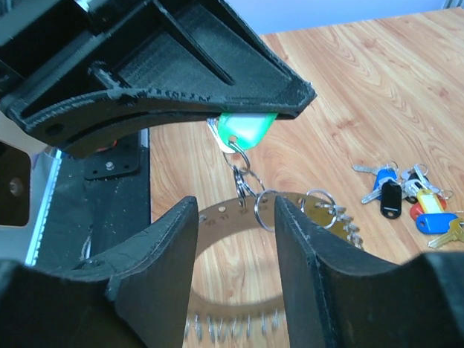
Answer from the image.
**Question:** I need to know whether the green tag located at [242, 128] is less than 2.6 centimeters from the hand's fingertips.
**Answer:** no

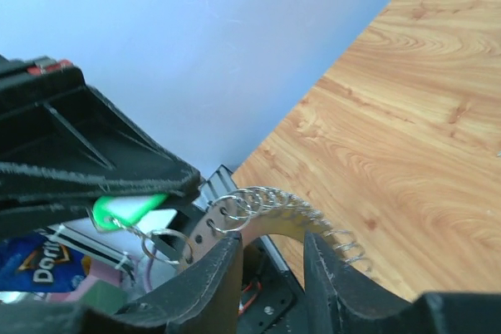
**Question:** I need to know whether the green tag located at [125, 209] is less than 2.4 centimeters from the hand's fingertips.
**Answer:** no

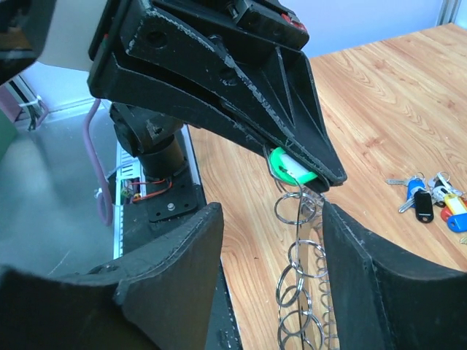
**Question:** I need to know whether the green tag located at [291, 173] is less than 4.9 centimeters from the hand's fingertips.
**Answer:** yes

